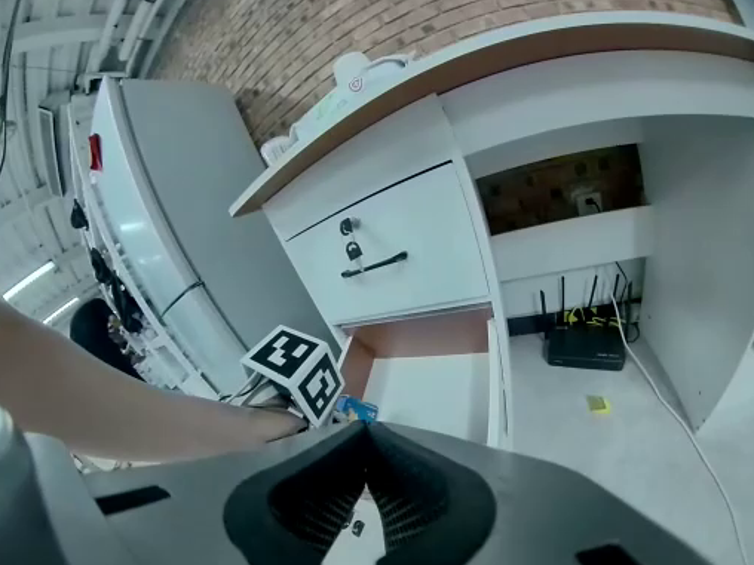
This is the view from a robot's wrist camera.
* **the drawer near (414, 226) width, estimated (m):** 0.180
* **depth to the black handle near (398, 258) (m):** 0.305
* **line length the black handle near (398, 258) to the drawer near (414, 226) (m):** 0.050
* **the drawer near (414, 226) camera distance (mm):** 284
